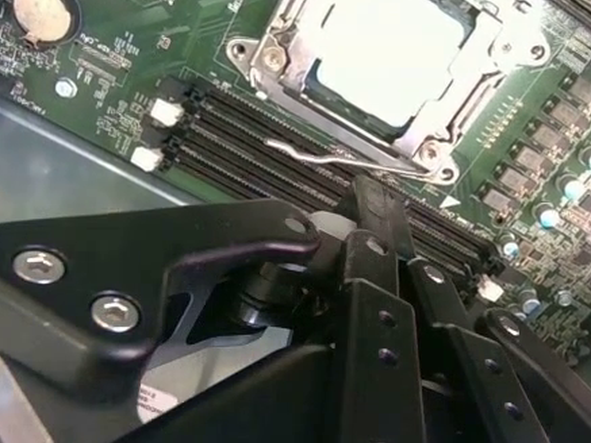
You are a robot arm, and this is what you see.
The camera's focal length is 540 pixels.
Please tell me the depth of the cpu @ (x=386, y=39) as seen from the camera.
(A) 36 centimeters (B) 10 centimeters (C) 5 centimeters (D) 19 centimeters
D
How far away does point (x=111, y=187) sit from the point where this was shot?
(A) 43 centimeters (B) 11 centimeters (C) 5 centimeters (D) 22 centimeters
D
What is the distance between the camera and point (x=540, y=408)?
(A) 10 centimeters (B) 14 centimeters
A
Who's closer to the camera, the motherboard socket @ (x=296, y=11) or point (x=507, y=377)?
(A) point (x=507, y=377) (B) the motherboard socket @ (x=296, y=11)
A
